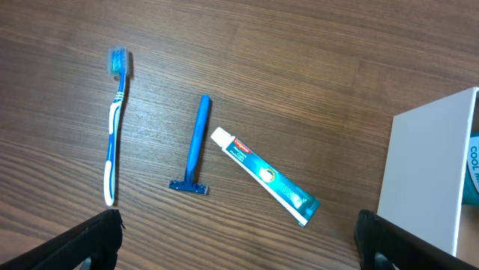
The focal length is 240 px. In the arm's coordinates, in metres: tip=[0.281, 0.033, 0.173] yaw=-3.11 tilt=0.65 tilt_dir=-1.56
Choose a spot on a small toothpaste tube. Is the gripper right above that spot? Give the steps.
Small toothpaste tube: at (298, 202)
Spot straight below the gripper: (235, 196)
Error right in the picture: about 0.069 m
Error up in the picture: about -0.005 m
Picture right, in the arm's axes = (cos(yaw), sin(yaw)) = (cos(-3.11), sin(-3.11)) = (-1.000, -0.032)
Picture up, in the arm's axes = (-sin(yaw), cos(yaw)) = (0.032, -1.000)
Move = error right * picture right + error up * picture up = 0.069 * (-1.000, -0.032) + (-0.005) * (0.032, -1.000) = (-0.069, 0.003) m
Target = tip + move = (0.281, 0.033) + (-0.069, 0.003) = (0.212, 0.036) m
Length of the move = sqrt((-0.069)^2 + 0.003^2) = 0.069 m
Lined up (within 0.02 m)? 0.069 >= 0.02, so no
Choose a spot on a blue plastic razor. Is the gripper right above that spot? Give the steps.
Blue plastic razor: at (187, 184)
Spot straight below the gripper: (235, 196)
Error right in the picture: about -0.054 m
Error up in the picture: about 0.013 m
Picture right, in the arm's axes = (cos(yaw), sin(yaw)) = (cos(-3.11), sin(-3.11)) = (-1.000, -0.032)
Picture up, in the arm's axes = (-sin(yaw), cos(yaw)) = (0.032, -1.000)
Move = error right * picture right + error up * picture up = -0.054 * (-1.000, -0.032) + 0.013 * (0.032, -1.000) = (0.054, -0.011) m
Target = tip + move = (0.281, 0.033) + (0.054, -0.011) = (0.335, 0.022) m
Length of the move = sqrt(0.054^2 + (-0.011)^2) = 0.055 m
Lined up (within 0.02 m)? 0.055 >= 0.02, so no
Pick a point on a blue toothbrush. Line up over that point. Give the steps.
Blue toothbrush: at (118, 70)
Spot straight below the gripper: (235, 196)
Error right in the picture: about -0.143 m
Error up in the picture: about 0.147 m
Picture right, in the arm's axes = (cos(yaw), sin(yaw)) = (cos(-3.11), sin(-3.11)) = (-1.000, -0.032)
Picture up, in the arm's axes = (-sin(yaw), cos(yaw)) = (0.032, -1.000)
Move = error right * picture right + error up * picture up = -0.143 * (-1.000, -0.032) + 0.147 * (0.032, -1.000) = (0.148, -0.142) m
Target = tip + move = (0.281, 0.033) + (0.148, -0.142) = (0.429, -0.109) m
Length of the move = sqrt(0.148^2 + (-0.142)^2) = 0.205 m
Lined up already (within 0.02 m)? 0.205 >= 0.02, so no
